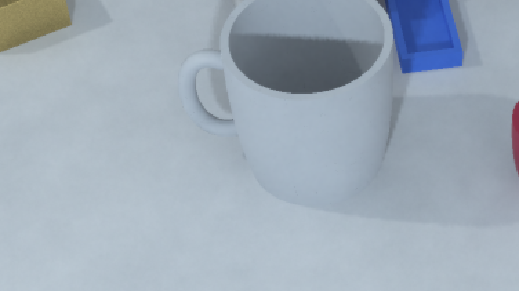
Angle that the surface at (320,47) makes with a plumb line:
3°
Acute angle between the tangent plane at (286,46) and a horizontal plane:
87°
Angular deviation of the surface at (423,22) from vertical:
90°
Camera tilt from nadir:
42°
